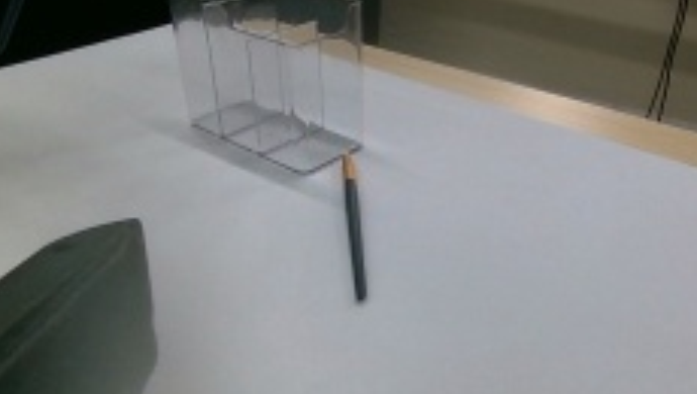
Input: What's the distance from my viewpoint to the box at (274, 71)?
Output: 39.9 cm
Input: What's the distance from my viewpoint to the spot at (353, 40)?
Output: 41.2 cm
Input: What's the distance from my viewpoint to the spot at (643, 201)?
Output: 37.9 cm
